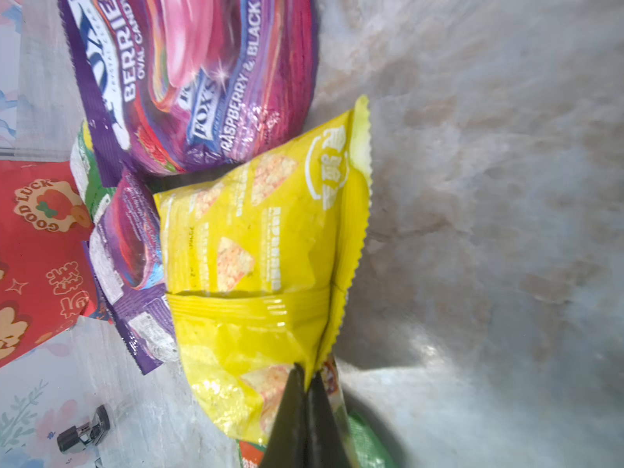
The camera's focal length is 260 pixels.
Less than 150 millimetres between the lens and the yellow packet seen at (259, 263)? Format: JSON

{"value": true}

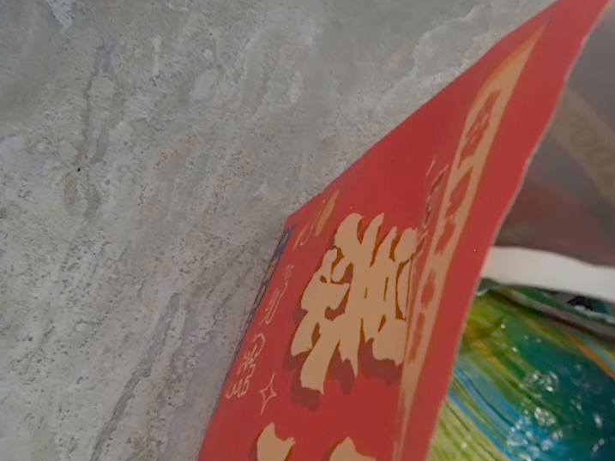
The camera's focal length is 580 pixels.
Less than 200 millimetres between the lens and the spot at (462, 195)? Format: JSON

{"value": true}

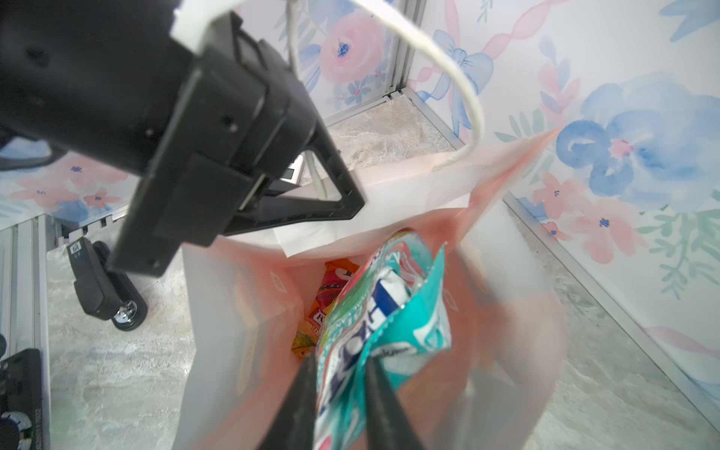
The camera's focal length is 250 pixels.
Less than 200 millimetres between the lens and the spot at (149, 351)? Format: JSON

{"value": false}

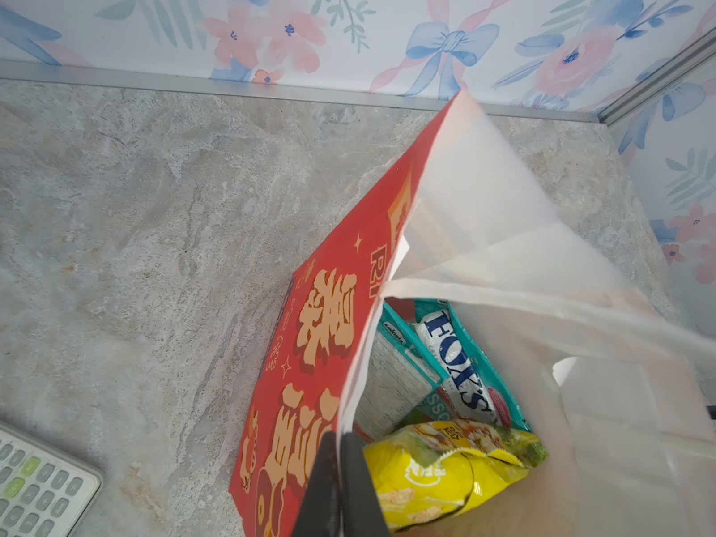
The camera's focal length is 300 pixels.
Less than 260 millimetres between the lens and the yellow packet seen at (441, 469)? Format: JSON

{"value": true}

